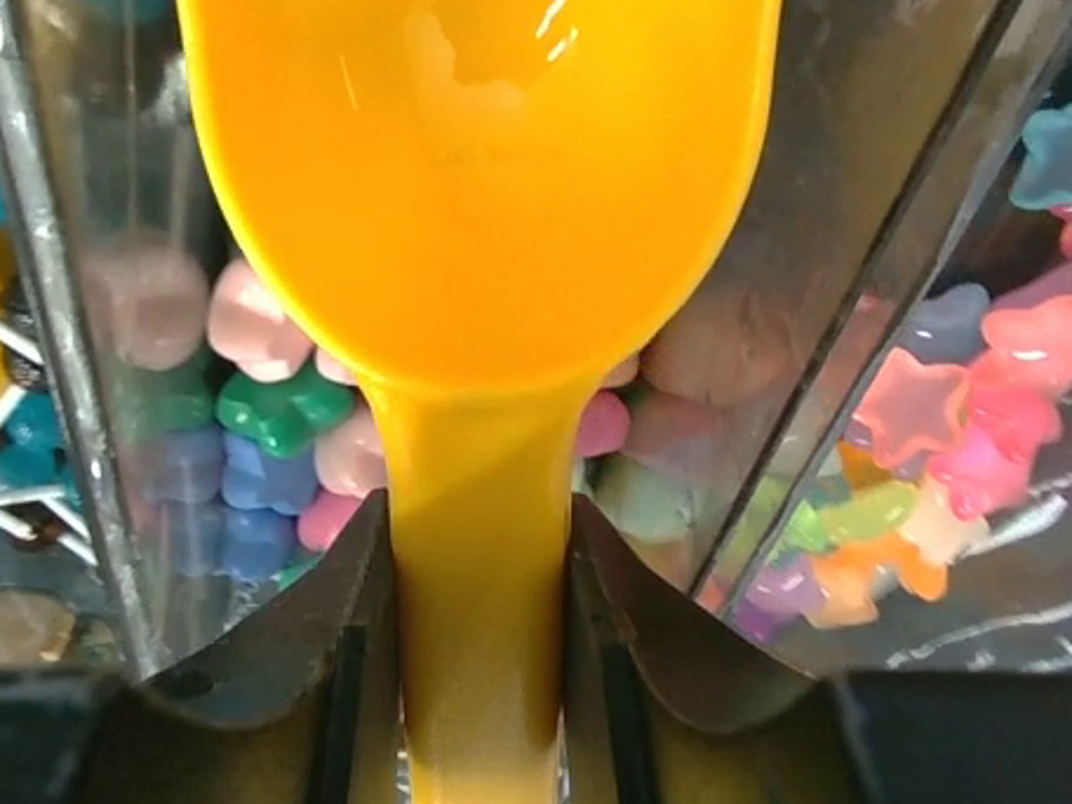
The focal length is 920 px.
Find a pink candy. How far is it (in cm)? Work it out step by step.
Location: (248, 327)
Opposite edges: (215, 287), (288, 376)
Size in the image = sqrt((288 - 215)**2 + (376 - 287)**2) = 115 px
Physical size ~ 1.9 cm
Distance from the camera = focal length * physical size / size in the image = 920 * 1.9 / 115 = 15.2 cm
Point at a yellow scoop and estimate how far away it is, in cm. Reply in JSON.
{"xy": [483, 158], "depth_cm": 9.7}
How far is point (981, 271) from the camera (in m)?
0.15
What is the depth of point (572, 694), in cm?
12.1
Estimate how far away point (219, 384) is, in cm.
16.4
